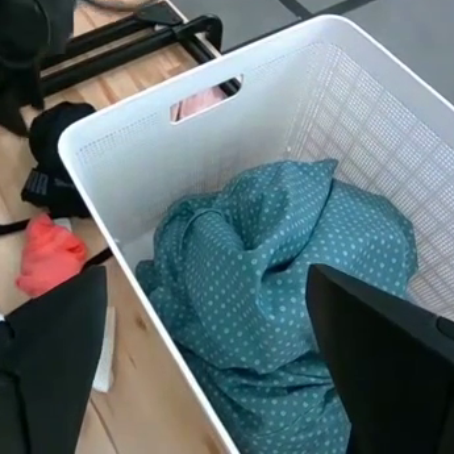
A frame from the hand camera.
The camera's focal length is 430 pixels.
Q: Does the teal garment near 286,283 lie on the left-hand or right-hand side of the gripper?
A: right
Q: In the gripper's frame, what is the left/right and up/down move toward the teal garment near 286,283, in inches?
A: right by 2.5 inches and down by 3.7 inches
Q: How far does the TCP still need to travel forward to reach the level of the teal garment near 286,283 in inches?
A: 6.4 inches
